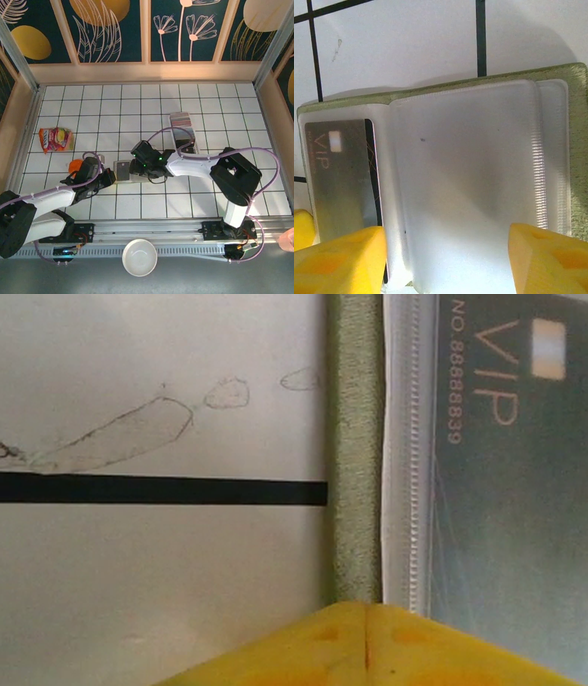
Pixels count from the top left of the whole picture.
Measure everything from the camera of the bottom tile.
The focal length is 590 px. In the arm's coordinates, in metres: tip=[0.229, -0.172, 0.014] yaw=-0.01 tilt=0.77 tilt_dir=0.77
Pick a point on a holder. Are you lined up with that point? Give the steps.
Holder: pixel (356, 403)
Where the gripper would land, going straight down: (334, 623)
Gap right in the picture: about 0.002 m
Gap up in the picture: about 0.038 m
Picture right, in the arm's axes = (cos(yaw), sin(yaw)) = (cos(-0.01), sin(-0.01)) = (1.000, -0.010)
Picture up, in the arm's axes = (-sin(yaw), cos(yaw)) = (0.010, 1.000)
Move = gap right * picture right + gap up * picture up = 0.002 * (1.000, -0.010) + 0.038 * (0.010, 1.000) = (0.002, 0.038) m
New position = tip + move = (0.229, -0.172) + (0.002, 0.038) = (0.231, -0.134) m
Distance to move = sqrt(0.002^2 + 0.038^2) = 0.038 m
Lined up (within 0.02 m)? 0.038 >= 0.02, so no
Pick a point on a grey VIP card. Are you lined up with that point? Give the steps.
Grey VIP card: pixel (532, 463)
Where the gripper would land, going straight down: (334, 623)
Gap right in the picture: about 0.034 m
Gap up in the picture: about 0.027 m
Picture right, in the arm's axes = (cos(yaw), sin(yaw)) = (cos(-0.01), sin(-0.01)) = (1.000, -0.010)
Picture up, in the arm's axes = (-sin(yaw), cos(yaw)) = (0.010, 1.000)
Move = gap right * picture right + gap up * picture up = 0.034 * (1.000, -0.010) + 0.027 * (0.010, 1.000) = (0.034, 0.027) m
New position = tip + move = (0.229, -0.172) + (0.034, 0.027) = (0.263, -0.145) m
Distance to move = sqrt(0.034^2 + 0.027^2) = 0.043 m
Lined up (within 0.02 m)? 0.043 >= 0.02, so no
